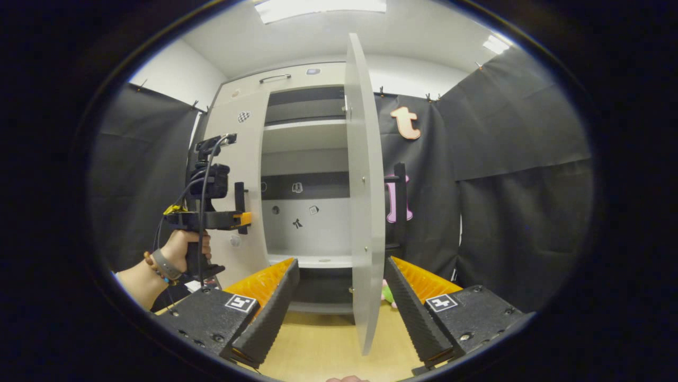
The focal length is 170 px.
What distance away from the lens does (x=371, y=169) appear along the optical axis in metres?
0.174

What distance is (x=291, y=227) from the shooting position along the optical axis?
0.729m

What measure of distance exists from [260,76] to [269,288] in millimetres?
706

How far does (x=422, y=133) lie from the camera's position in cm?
96.2

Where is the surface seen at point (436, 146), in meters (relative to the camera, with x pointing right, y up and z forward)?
(0.643, 0.371, 0.963)

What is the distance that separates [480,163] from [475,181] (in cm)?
13.1

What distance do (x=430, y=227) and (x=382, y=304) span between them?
62.1 cm

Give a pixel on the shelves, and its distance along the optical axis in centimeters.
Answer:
[304,127], 43.4 centimeters

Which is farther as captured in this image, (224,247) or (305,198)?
(305,198)

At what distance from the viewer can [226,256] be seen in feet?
1.332

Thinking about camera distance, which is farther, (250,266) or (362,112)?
(250,266)

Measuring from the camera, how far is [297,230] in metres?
0.728

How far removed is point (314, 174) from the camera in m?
0.722

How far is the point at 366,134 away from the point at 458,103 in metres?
1.101

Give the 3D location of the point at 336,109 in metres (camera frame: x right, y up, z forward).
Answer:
(-0.016, 0.387, 0.595)

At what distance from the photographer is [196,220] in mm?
206

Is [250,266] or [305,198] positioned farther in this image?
[305,198]

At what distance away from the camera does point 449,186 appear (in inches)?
37.11
